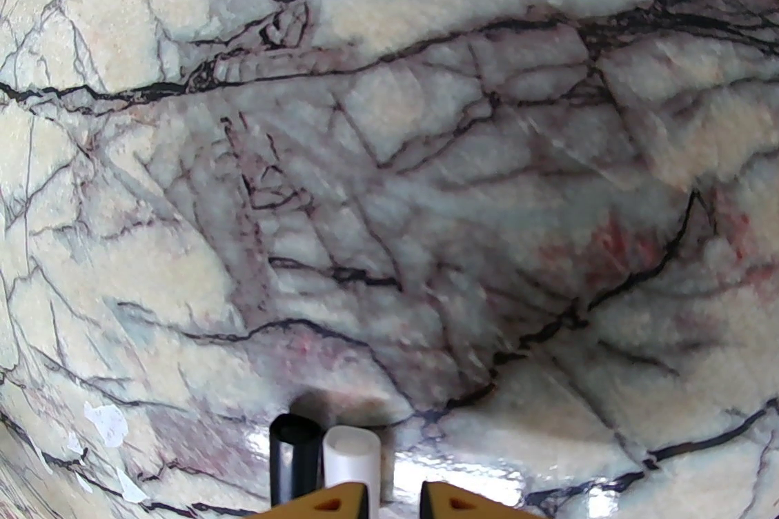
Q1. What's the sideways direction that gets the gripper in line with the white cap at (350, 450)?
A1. left

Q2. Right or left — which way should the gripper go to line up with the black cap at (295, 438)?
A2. left

